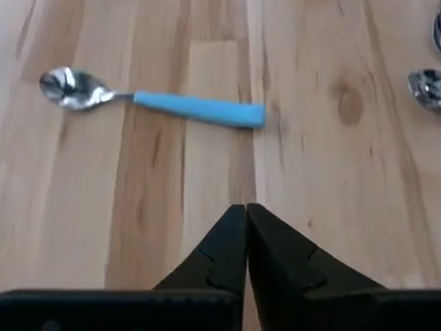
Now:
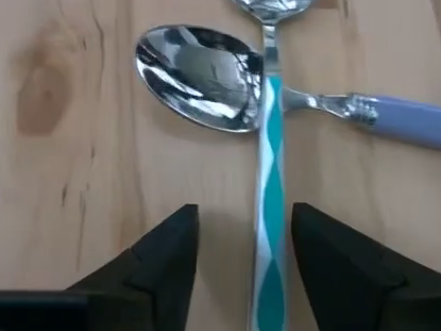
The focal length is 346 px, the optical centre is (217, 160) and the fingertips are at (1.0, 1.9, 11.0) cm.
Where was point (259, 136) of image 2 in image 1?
out of view
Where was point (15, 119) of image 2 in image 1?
[339, 118]
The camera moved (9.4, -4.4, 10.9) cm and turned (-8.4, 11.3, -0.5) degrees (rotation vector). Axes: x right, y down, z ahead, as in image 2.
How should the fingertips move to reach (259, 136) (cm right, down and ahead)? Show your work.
Match in image 1: out of view, so can't triangulate
Depth: about 10.2 cm
Right of the camera = (x - centre x) * depth / focal length = (259 - 217) * 10.2 / 346 = 1.2 cm
Down from the camera = (y - centre y) * depth / focal length = (136 - 160) * 10.2 / 346 = -0.7 cm
Offset = (right, down, depth) - fingertips = (1.2, -0.7, 10.2) - (1.0, 1.9, 11.0) = (0.2, -2.6, -0.8) cm
Between the fingers? no
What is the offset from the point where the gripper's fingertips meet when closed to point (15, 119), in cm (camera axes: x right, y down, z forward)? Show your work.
Match in image 1: (339, 118)
Lens distortion: small
Without the rotation = (339, 118) rotated by (8.4, -11.3, 0.5) degrees = (269, 69)
Shift in x = 269 - 15 = 254 px
Pixels from centre = 269 - 217 = 52 px
Depth = (focal length * move right - pixels from centre * move ahead) / shift = (346 * 9.4 - 52 * 10.9) / 254 = (3252.4 - 566.8) / 254 = 2685.6 / 254 = 10.6 cm
Right of the camera = (x - centre x) * depth / focal length = (15 - 217) * 10.6 / 346 = -6.2 cm
Down from the camera = (y - centre y) * depth / focal length = (119 - 160) * 10.6 / 346 = -1.3 cm
Offset = (right, down, depth) - fingertips = (-6.2, -1.3, 10.6) - (1.0, 1.9, 11.0) = (-7.2, -3.2, -0.4) cm
Between the fingers? no
